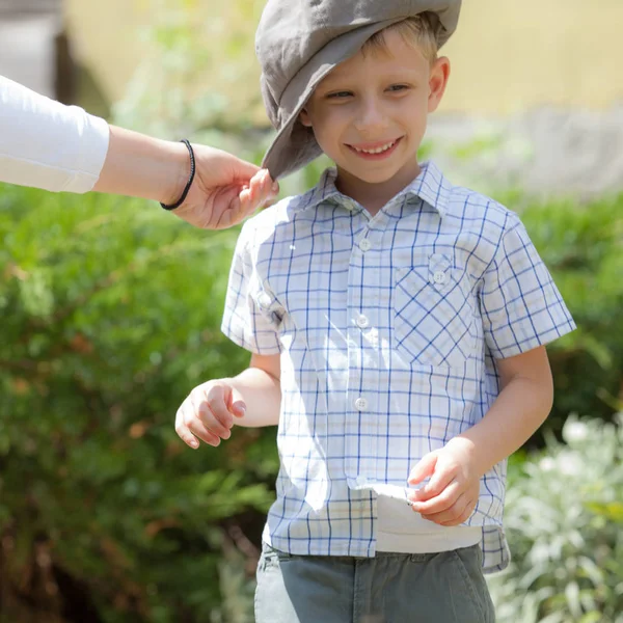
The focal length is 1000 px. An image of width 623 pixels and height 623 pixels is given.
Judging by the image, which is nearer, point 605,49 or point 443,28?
point 443,28

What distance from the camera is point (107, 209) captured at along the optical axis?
3.49 meters

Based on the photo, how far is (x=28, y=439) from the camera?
3238mm

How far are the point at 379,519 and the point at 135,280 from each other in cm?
167

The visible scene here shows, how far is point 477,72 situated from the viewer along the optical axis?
5.40 meters

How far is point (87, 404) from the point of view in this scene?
336 centimetres

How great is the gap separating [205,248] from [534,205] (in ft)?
5.82

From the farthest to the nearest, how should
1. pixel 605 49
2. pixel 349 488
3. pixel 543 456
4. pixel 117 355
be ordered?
pixel 605 49
pixel 543 456
pixel 117 355
pixel 349 488

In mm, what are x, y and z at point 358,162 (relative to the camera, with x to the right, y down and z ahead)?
(90, -283, 1902)

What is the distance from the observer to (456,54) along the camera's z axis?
5.41 meters

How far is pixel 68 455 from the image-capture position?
3.26 meters

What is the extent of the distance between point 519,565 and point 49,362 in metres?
1.67

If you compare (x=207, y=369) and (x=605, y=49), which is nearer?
(x=207, y=369)

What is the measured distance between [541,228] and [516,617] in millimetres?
1750

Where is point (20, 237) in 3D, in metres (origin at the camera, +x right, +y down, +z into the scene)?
(-0.90, -0.23, 3.11)

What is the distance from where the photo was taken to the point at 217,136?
15.8 feet

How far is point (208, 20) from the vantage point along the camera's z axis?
5.59 meters

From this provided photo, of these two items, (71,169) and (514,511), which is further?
(514,511)

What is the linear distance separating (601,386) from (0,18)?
395 cm

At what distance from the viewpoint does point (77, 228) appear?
3.22 m

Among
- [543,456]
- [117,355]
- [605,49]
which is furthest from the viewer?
[605,49]

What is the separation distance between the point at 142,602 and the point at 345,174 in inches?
81.7

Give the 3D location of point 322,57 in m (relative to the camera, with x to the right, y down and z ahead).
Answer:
(0.02, -0.45, 1.79)
